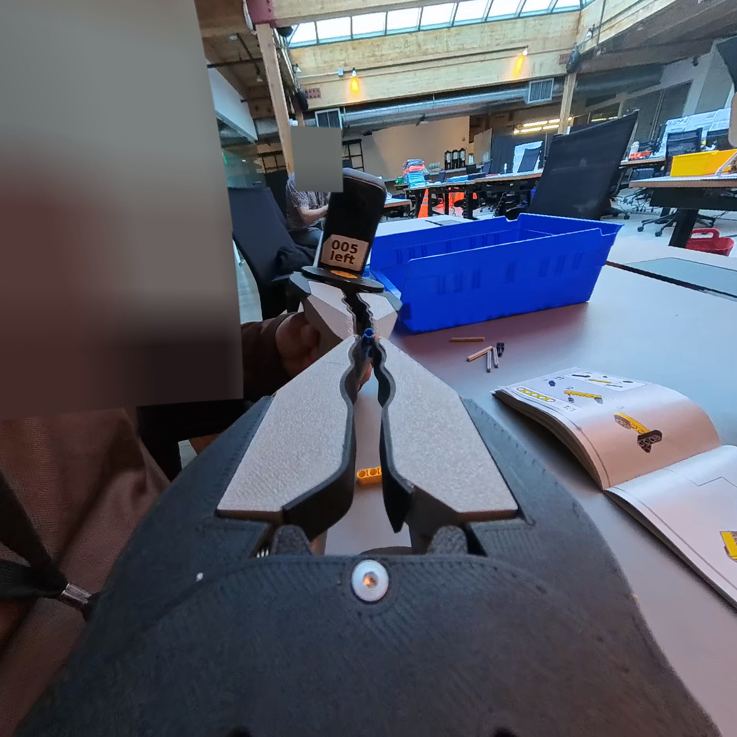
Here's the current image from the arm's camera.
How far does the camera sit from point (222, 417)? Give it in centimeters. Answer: 40.8
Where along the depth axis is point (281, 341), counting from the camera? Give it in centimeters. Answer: 31.1
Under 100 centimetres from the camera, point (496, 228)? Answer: yes
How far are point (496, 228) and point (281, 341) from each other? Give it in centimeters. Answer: 46.8
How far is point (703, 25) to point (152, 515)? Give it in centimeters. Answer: 877.5
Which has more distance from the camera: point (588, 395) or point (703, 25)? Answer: point (703, 25)
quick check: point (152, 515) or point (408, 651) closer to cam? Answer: point (408, 651)
